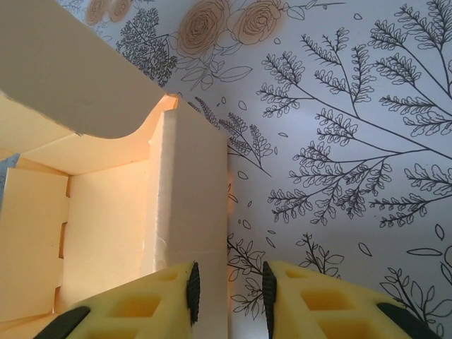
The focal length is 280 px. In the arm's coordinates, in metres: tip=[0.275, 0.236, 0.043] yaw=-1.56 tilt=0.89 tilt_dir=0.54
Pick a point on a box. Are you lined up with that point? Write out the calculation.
Box: pixel (115, 197)
Going straight down, the gripper lands at: (268, 268)
Gap right in the image ≈ -0.104 m
Gap up in the image ≈ 0.043 m
Image right, in the arm's axes = (cos(yaw), sin(yaw)) = (cos(-1.56), sin(-1.56)) = (0.011, -1.000)
Image up, in the arm's axes = (-sin(yaw), cos(yaw)) = (1.000, 0.011)
Move = gap right * image right + gap up * image up = -0.104 * (0.011, -1.000) + 0.043 * (1.000, 0.011) = (0.042, 0.104) m
Target = tip + move = (0.275, 0.236) + (0.042, 0.104) = (0.317, 0.340) m
Distance to move = sqrt(0.042^2 + 0.104^2) = 0.112 m
Lined up (within 0.02 m)? 0.112 >= 0.02, so no
